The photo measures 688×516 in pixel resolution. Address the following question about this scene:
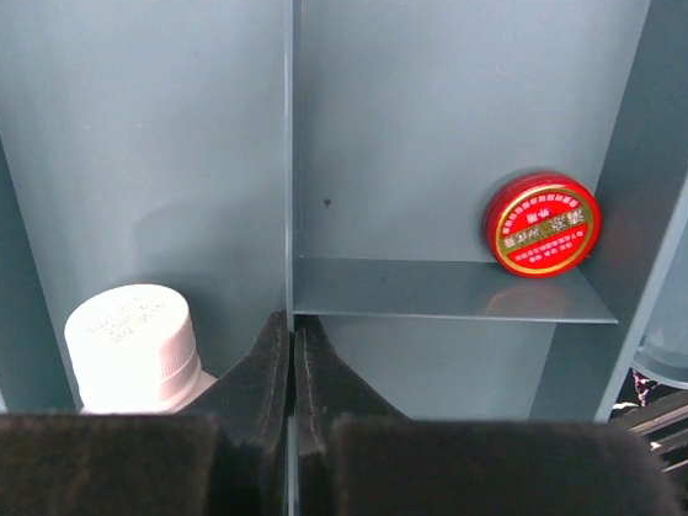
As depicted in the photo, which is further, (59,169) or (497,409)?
(497,409)

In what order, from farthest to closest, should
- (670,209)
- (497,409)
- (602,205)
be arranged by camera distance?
(497,409)
(602,205)
(670,209)

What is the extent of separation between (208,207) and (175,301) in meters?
0.026

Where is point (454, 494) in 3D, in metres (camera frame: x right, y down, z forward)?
(0.006, 0.014, 0.031)

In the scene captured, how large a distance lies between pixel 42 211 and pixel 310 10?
85 mm

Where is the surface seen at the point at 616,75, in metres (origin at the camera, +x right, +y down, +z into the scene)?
(0.062, -0.042, 0.127)

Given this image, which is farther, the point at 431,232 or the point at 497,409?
the point at 497,409

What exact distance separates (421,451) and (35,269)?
0.456 ft

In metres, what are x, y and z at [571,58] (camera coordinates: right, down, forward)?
(0.052, -0.046, 0.125)

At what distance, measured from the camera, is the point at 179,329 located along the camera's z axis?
4.73 inches

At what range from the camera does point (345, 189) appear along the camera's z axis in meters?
0.137

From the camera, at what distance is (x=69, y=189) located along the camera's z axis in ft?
0.429

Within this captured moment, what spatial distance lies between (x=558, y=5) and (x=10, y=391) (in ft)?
0.534

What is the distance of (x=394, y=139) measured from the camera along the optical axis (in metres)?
0.132

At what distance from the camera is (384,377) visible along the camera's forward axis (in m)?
0.164

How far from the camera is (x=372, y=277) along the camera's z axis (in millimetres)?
139

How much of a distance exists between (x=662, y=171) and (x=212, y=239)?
10.5 cm

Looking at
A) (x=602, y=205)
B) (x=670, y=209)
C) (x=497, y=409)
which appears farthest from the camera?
(x=497, y=409)

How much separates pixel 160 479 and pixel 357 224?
11.4 centimetres

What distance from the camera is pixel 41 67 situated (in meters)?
0.117

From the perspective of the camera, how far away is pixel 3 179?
0.411ft

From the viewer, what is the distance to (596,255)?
5.39 inches

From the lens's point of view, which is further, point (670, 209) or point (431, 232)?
point (431, 232)
